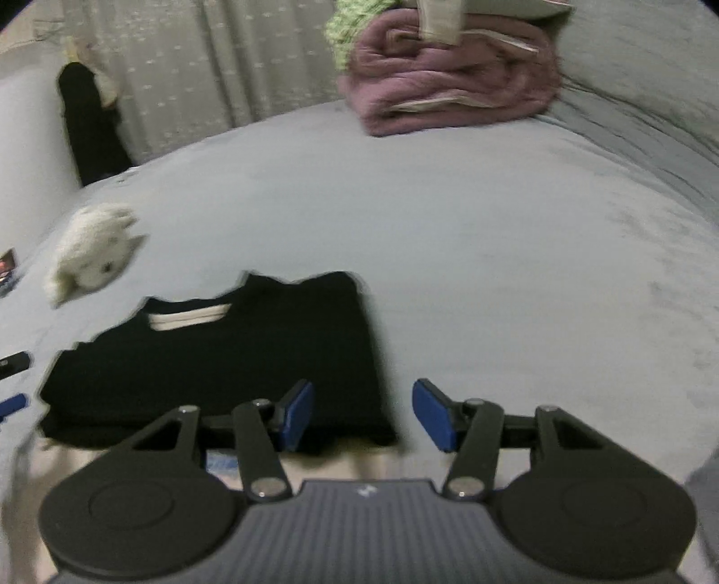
Looking through the camera, the white plush toy seen at column 91, row 256 is about 409 millimeters away.
Looking through the camera, pixel column 496, row 315 is about 264 millimeters away.
Looking through the camera, the black garment seen at column 215, row 359 is about 263 millimeters away.
Looking through the camera, pixel column 244, row 119 is about 1898 millimeters away.
